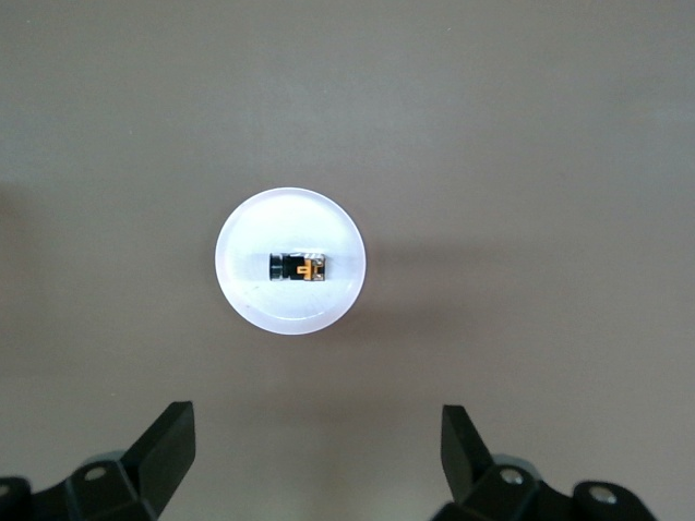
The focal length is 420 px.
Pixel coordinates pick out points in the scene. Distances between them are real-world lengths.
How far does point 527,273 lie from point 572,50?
26.9 centimetres

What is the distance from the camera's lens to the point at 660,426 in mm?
576

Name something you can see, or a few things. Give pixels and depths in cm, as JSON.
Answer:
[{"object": "orange switch", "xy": [301, 266], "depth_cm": 50.8}, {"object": "pink plate", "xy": [243, 293], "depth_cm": 54.2}]

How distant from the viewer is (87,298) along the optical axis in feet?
1.801

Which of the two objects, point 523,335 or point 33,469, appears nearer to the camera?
point 523,335

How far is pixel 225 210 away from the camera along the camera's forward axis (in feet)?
1.733

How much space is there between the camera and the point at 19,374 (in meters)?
0.569

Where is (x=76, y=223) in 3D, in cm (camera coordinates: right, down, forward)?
(-34.2, -4.6, 53.1)

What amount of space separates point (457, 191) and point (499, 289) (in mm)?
139

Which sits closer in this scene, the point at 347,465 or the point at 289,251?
the point at 289,251

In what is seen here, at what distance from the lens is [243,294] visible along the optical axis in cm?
54.2

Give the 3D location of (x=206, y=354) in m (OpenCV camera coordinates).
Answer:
(-0.188, 0.126, 0.563)

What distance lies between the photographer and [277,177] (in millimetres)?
520

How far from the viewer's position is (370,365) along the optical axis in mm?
564

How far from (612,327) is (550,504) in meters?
0.544

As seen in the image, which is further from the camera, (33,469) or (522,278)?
(33,469)

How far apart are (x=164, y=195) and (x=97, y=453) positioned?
1.251ft

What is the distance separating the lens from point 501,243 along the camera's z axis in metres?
0.533
